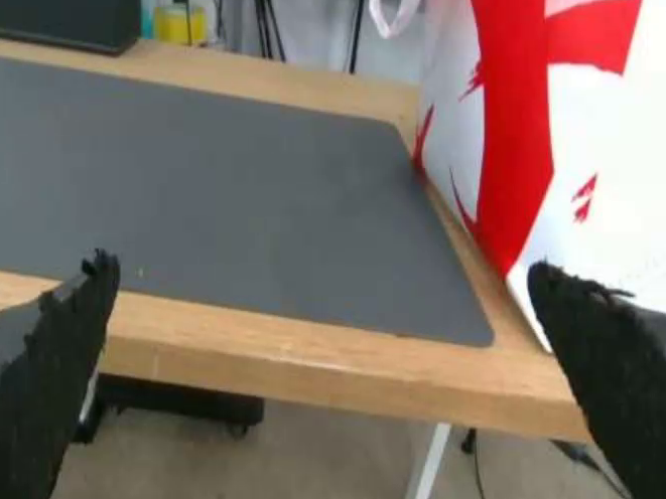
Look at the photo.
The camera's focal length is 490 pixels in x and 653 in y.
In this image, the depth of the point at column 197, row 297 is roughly 30.2 cm.
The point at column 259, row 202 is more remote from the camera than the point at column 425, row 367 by 13.1 cm.
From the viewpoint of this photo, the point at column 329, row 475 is 140.0 cm away.
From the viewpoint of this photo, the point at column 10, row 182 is 37.3 cm away.
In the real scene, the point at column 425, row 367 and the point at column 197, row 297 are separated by 14.3 cm, point to point.
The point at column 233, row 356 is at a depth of 26.9 cm.
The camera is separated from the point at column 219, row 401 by 140.9 cm.
